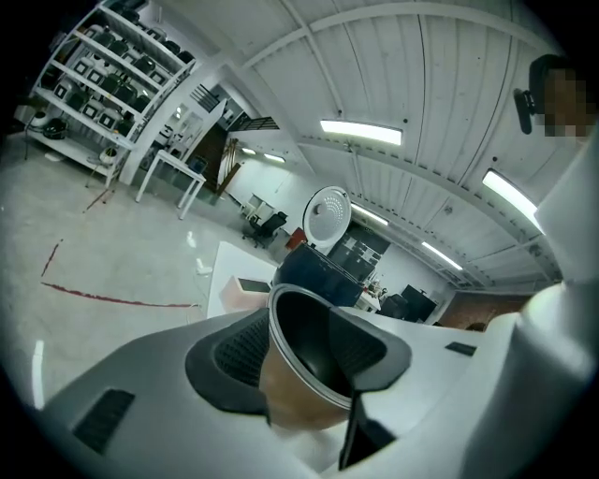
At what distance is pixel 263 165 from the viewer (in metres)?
5.119

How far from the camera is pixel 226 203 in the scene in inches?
158.71

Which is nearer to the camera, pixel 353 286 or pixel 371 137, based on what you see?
pixel 353 286

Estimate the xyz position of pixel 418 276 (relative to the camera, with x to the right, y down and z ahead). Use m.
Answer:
(3.970, 1.252, 3.879)

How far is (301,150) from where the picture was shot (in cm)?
338.0

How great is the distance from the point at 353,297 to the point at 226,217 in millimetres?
3371

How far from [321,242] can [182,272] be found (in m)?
1.385

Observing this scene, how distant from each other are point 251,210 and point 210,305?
12.673 feet

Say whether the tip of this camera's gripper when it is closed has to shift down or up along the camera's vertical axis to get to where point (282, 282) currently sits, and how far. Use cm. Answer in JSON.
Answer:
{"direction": "down", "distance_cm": 7.1}

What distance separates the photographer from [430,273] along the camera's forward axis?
12.248ft

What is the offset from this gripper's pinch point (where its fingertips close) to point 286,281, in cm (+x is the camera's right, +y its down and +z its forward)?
(-4.8, 6.5, 28.1)

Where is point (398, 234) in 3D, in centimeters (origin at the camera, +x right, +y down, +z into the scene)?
(305.0, -15.9, 393.0)

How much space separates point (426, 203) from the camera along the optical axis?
2.221 meters

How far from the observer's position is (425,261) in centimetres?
376.3

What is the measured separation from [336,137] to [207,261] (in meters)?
3.087

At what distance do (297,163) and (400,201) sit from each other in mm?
3427

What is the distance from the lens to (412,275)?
13.040 ft

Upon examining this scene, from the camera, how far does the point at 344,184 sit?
388.2 cm

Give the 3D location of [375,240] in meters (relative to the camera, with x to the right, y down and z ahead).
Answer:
(2.693, 0.054, 4.747)

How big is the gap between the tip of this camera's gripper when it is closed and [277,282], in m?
0.320

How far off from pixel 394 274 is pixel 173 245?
558.9 centimetres

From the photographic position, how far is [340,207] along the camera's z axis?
0.606 meters

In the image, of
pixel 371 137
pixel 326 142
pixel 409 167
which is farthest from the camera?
pixel 326 142

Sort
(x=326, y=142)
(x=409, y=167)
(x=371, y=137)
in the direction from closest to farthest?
1. (x=371, y=137)
2. (x=409, y=167)
3. (x=326, y=142)

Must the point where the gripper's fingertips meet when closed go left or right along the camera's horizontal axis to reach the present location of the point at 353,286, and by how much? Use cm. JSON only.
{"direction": "right", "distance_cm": 13.6}

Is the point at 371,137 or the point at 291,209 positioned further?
the point at 291,209
